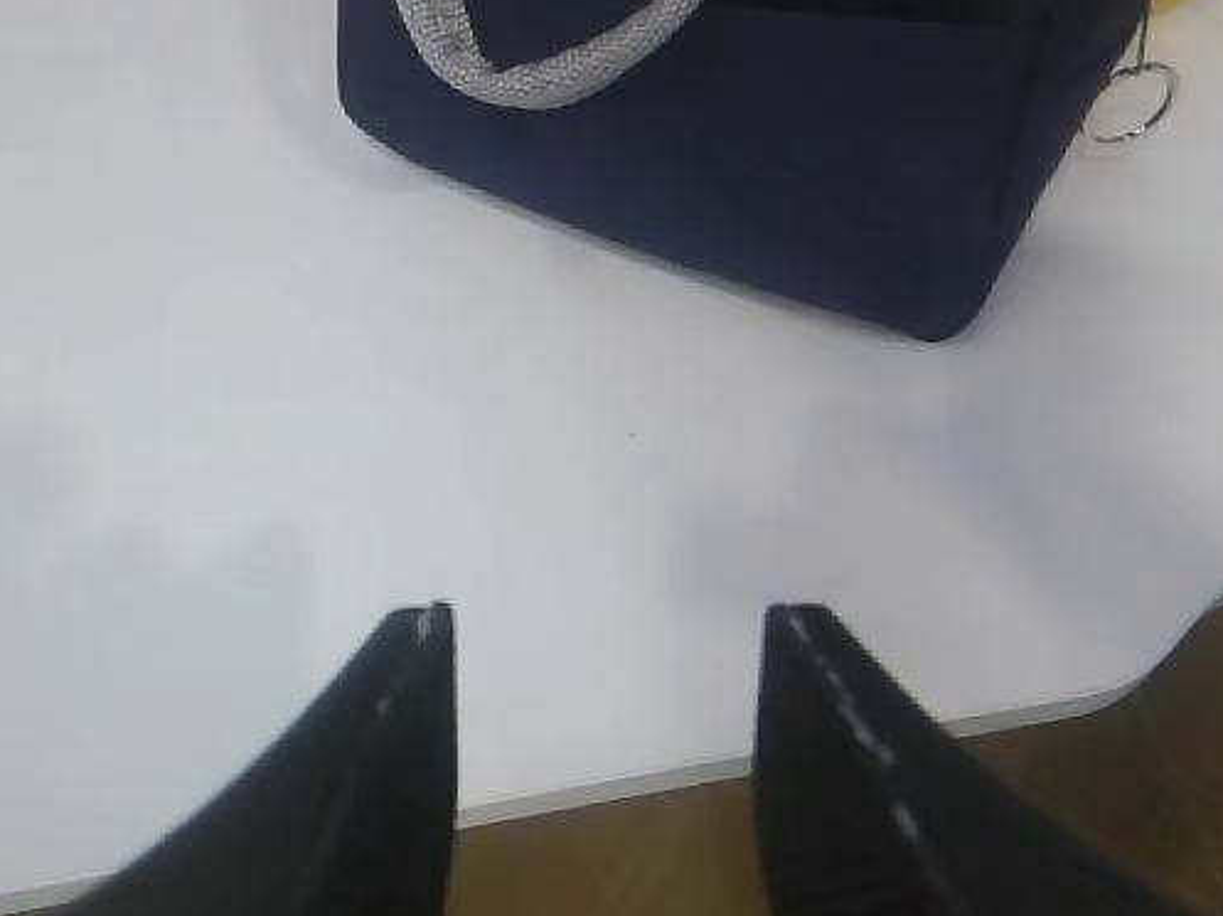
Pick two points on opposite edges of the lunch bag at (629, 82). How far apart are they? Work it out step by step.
True span ≈ 21.7 cm
Edges: (338, 82), (1106, 82)
Span in the image = 1106 - 338 = 768 px
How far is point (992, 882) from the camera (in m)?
0.07
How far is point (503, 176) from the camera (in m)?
0.36
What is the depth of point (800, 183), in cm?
32.1
